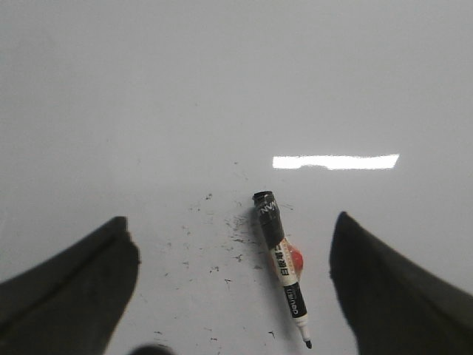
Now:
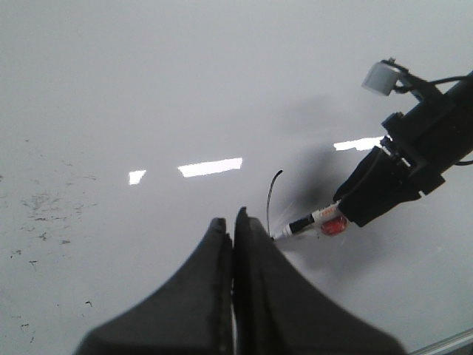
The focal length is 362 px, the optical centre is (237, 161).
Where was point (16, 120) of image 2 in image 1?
[229, 143]
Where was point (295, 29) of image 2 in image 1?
out of view
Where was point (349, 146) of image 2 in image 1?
out of view
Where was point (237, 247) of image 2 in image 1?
on the gripper
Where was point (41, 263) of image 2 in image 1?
[235, 283]
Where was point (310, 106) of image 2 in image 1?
out of view
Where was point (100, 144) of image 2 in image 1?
[302, 173]
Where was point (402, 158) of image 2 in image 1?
out of view
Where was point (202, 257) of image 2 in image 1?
on the gripper
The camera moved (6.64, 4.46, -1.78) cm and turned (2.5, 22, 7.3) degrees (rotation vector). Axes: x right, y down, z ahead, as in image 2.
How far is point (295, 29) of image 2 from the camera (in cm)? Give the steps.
In image 1: out of view, so can't triangulate
Depth by eye ≈ 45.2 cm
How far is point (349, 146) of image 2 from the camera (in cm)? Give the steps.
In image 1: out of view, so can't triangulate
Depth by eye ≈ 46.1 cm
